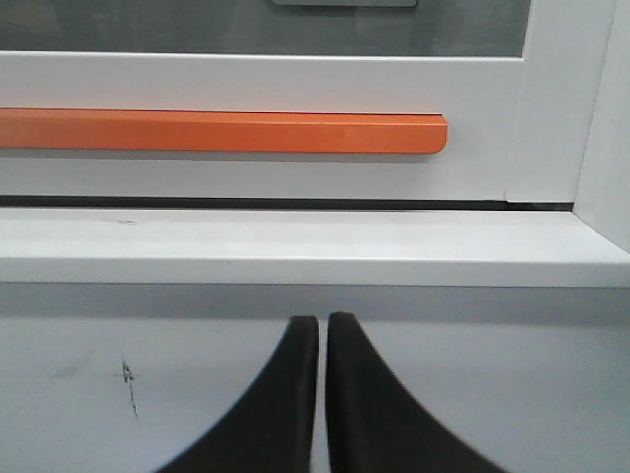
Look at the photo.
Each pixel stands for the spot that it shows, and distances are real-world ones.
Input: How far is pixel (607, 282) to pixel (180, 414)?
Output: Approx. 31.4 cm
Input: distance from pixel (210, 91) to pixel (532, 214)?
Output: Approx. 25.5 cm
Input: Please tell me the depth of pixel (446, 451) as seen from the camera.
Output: Approx. 7.0 cm
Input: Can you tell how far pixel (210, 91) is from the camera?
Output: Approx. 38.2 cm
